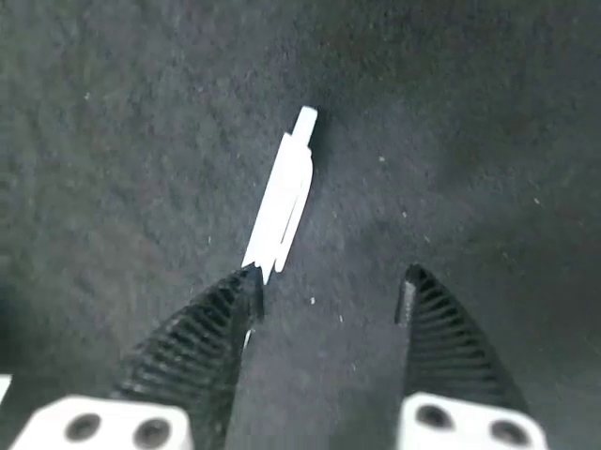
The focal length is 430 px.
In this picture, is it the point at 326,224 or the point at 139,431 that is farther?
the point at 326,224

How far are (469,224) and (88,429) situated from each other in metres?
0.131

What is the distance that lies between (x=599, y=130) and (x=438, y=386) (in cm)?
10.5

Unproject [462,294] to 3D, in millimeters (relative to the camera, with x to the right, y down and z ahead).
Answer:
(65, 29, 167)

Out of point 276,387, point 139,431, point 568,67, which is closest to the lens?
point 139,431

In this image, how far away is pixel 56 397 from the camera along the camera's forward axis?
19.8 cm

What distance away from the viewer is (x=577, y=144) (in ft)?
0.455

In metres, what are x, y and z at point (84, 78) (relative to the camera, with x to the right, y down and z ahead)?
(-0.068, -0.046, 0.139)

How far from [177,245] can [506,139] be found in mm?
121

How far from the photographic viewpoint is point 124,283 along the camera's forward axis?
0.559ft

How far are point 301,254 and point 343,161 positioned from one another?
4.0 centimetres

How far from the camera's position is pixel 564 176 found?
14.4 cm

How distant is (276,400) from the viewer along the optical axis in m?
0.190

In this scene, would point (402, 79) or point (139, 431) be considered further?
point (402, 79)

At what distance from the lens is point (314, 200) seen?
154 mm

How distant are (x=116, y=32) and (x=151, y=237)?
0.071 metres

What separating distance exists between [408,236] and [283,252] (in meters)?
0.047

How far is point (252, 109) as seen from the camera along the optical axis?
5.48 inches

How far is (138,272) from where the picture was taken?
0.168m

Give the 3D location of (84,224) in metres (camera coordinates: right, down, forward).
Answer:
(-0.080, 0.001, 0.161)

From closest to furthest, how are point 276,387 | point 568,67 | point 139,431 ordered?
point 139,431
point 568,67
point 276,387

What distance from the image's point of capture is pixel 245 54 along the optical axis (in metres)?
0.133

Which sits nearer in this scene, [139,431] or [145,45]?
[139,431]
